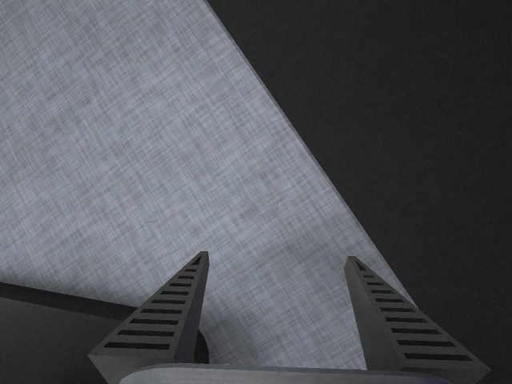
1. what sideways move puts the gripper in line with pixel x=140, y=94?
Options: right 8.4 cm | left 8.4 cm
left 8.4 cm
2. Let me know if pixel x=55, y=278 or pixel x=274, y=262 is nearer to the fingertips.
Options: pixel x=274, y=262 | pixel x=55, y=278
pixel x=274, y=262
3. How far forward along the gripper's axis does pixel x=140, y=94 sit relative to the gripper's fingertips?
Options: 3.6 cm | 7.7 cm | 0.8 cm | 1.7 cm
7.7 cm
